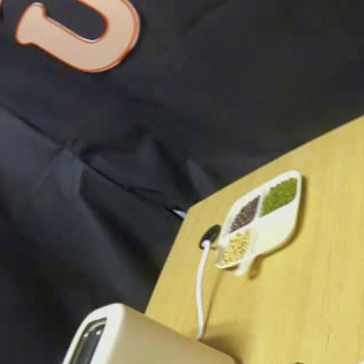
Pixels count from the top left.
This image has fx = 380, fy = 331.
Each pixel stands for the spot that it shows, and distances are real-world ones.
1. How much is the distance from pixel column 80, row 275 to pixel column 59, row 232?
It comes to 153 mm.
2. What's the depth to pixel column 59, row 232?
About 1067 mm.
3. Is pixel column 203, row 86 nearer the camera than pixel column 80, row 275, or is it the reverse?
Looks like pixel column 203, row 86.
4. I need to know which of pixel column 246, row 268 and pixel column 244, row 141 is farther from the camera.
It would be pixel column 244, row 141.
